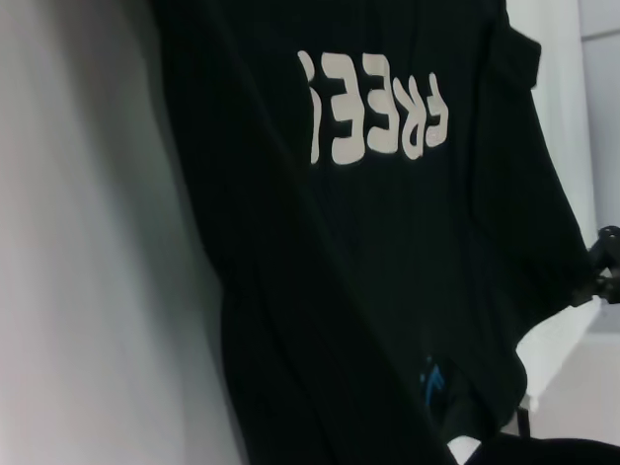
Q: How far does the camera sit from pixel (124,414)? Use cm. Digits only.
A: 18
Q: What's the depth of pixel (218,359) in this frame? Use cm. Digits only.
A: 22
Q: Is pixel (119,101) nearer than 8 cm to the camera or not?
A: no
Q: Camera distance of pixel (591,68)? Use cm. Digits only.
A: 87
